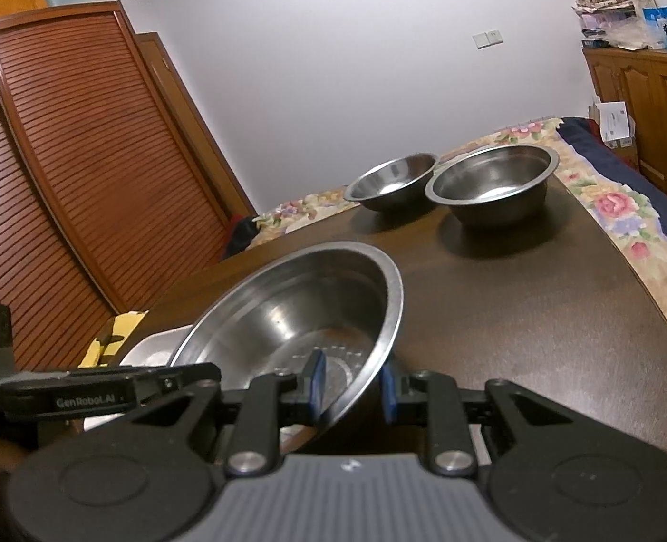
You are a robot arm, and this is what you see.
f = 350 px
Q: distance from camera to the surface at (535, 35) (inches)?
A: About 54.8 in from the camera.
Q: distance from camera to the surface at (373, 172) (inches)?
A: About 17.6 in from the camera.
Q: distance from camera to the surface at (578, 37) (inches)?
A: About 50.8 in from the camera.
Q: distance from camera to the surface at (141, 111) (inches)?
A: About 44.9 in from the camera.
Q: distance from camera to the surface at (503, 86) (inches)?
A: About 64.2 in from the camera.
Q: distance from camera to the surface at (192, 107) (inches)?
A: About 80.5 in from the camera.
